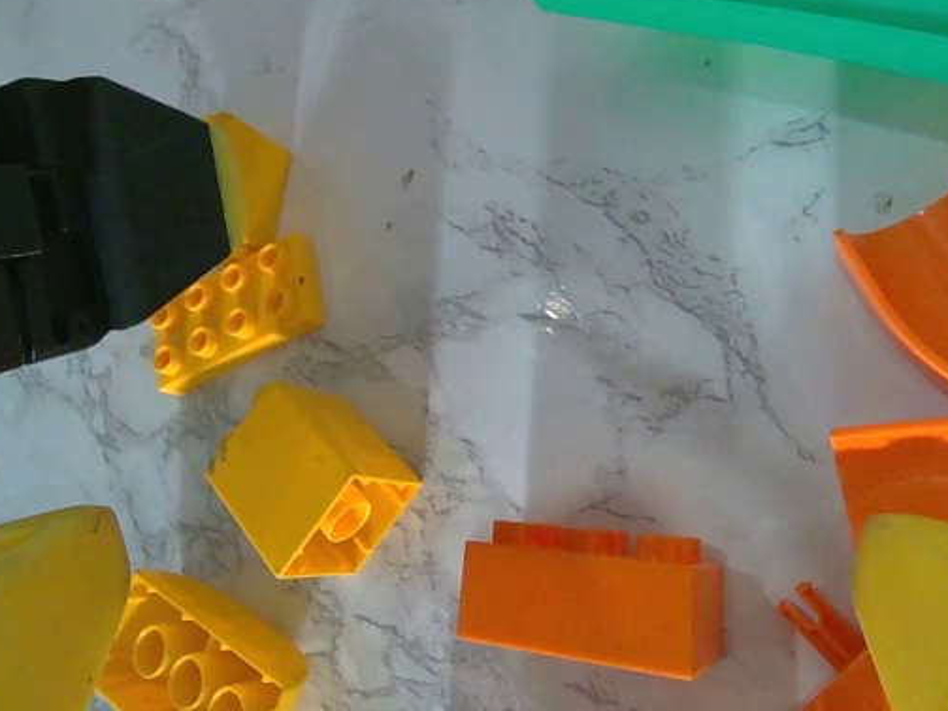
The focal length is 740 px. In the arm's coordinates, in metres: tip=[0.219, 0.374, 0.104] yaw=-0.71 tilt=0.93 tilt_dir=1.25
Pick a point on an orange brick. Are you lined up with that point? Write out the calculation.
Orange brick: at (590, 600)
Going straight down, the gripper lands at: (629, 561)
Offset right in the picture ≈ -0.008 m
Offset up in the picture ≈ -0.007 m
Picture right, in the arm's axes = (cos(yaw), sin(yaw)) = (cos(-0.71), sin(-0.71)) = (0.758, -0.652)
Picture up, in the arm's axes = (-sin(yaw), cos(yaw)) = (0.652, 0.758)
Move = offset right × picture right + offset up × picture up = -0.008 × (0.758, -0.652) + (-0.007) × (0.652, 0.758) = (-0.011, 0.000) m
New position = tip + move = (0.219, 0.374) + (-0.011, 0.000) = (0.208, 0.374) m
Distance to move = √((-0.011)² + 0.000²) = 0.011 m
Lined up (within 0.02 m)? 0.011 < 0.02, so yes
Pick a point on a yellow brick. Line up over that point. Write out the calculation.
Yellow brick: at (313, 474)
Going straight down, the gripper lands at: (629, 561)
Offset right in the picture ≈ -0.077 m
Offset up in the picture ≈ 0.021 m
Picture right, in the arm's axes = (cos(yaw), sin(yaw)) = (cos(-0.71), sin(-0.71)) = (0.758, -0.652)
Picture up, in the arm's axes = (-sin(yaw), cos(yaw)) = (0.652, 0.758)
Move = offset right × picture right + offset up × picture up = -0.077 × (0.758, -0.652) + 0.021 × (0.652, 0.758) = (-0.045, 0.066) m
New position = tip + move = (0.219, 0.374) + (-0.045, 0.066) = (0.174, 0.440) m
Distance to move = √((-0.045)² + 0.066²) = 0.080 m
Lined up to begin with (within 0.02 m)? 0.080 ≥ 0.02, so no
